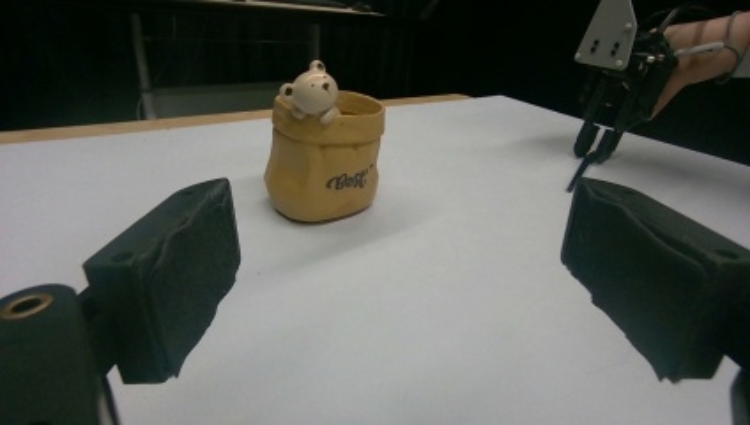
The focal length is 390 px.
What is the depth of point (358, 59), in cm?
238.7
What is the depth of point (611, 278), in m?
0.081
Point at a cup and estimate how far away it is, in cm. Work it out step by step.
Location: (328, 160)
Opposite edges: (315, 222), (333, 80)
Span in pixels = sqrt((333 - 315)^2 + (222 - 80)^2) = 143 px
Real span: about 9.5 cm
Distance from the camera = focal length * real span / span in pixels = 390 * 9.5 / 143 = 25.9 cm
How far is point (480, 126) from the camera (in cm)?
55.4
